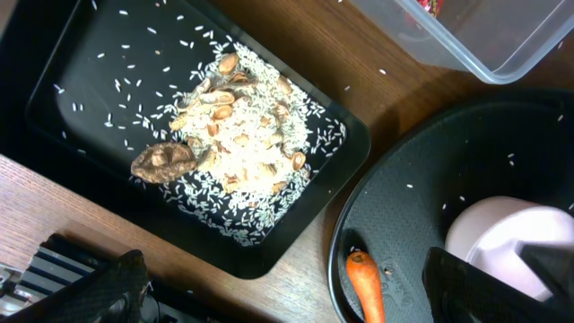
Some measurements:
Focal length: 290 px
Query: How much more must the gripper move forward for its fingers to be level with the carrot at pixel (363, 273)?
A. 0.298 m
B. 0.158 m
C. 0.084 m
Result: B
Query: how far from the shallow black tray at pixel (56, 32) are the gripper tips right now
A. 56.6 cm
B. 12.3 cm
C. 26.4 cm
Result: C
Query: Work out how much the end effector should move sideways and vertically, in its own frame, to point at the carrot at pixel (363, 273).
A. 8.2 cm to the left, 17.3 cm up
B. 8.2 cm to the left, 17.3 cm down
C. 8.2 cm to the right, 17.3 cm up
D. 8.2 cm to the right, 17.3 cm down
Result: D
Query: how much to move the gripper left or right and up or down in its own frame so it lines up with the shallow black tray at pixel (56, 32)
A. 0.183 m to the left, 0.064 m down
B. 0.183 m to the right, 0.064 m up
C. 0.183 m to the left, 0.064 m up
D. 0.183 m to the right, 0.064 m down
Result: C
